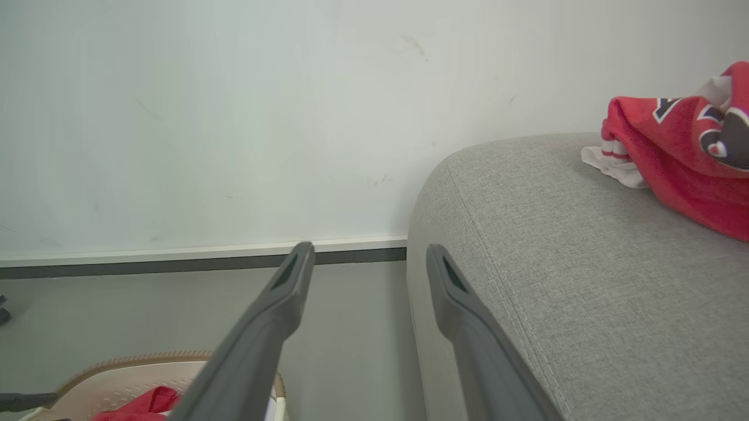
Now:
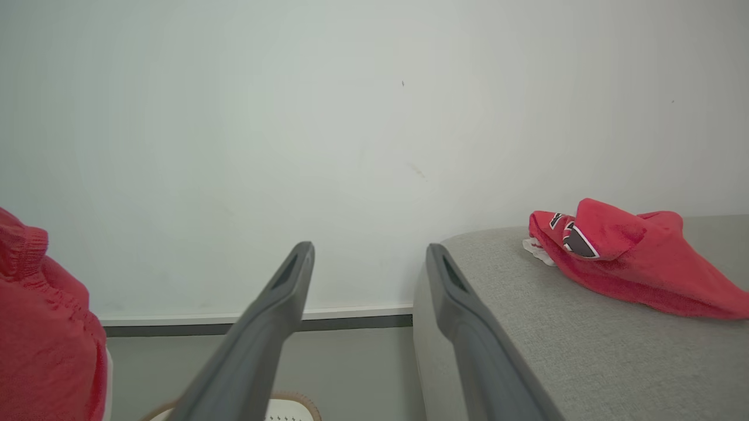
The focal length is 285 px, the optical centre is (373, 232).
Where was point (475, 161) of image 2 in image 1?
[505, 35]
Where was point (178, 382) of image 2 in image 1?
[132, 328]
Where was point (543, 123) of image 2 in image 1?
out of view
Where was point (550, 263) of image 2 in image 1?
[633, 183]
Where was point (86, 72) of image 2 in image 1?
out of view
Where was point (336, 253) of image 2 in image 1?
[308, 173]
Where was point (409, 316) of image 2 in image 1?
[403, 249]
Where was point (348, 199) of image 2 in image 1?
[319, 93]
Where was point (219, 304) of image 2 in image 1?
[172, 238]
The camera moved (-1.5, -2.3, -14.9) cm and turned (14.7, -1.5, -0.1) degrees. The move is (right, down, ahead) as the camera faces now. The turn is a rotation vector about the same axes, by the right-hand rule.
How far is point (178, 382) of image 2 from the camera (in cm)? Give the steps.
Same point in image 1: (132, 328)
Lens distortion: too large to triangulate
Estimated depth ≈ 65.4 cm
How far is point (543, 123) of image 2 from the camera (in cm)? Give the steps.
Same point in image 1: out of view, so can't triangulate
Estimated depth ≈ 56.2 cm
